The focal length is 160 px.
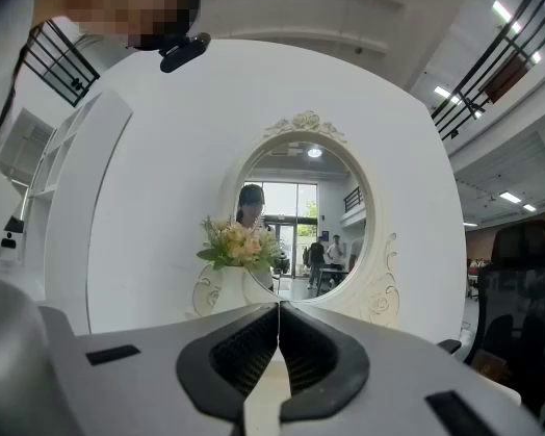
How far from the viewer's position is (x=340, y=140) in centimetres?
50.3

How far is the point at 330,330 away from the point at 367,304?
0.47 metres

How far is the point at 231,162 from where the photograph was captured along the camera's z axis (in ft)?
1.78

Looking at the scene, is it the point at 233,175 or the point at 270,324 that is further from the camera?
the point at 233,175

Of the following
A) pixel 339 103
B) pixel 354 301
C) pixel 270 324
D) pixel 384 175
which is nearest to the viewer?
pixel 270 324

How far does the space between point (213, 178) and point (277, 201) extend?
24.4 cm

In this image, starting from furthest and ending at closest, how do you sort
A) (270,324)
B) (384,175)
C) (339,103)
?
(339,103)
(384,175)
(270,324)

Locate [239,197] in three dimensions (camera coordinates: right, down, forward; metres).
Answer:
(-0.108, -0.069, 0.511)

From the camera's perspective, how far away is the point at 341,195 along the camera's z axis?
52.1 cm

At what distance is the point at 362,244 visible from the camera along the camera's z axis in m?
0.47

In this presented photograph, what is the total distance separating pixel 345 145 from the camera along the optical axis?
0.50 m

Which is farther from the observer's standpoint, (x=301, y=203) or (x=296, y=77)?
(x=296, y=77)

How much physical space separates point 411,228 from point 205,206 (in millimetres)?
718

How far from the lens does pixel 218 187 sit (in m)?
0.53

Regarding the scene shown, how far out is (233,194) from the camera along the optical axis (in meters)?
0.49

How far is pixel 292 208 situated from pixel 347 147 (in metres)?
0.30

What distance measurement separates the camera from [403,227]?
1.419 ft

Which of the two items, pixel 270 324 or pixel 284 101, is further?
pixel 284 101

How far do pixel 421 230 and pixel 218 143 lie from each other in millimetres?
823

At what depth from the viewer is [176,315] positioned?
1.469 ft

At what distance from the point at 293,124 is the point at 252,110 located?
21.3cm

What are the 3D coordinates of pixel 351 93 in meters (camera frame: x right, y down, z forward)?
(0.362, -0.589, 0.583)

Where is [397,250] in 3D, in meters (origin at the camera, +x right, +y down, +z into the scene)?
(0.400, 0.101, 0.416)
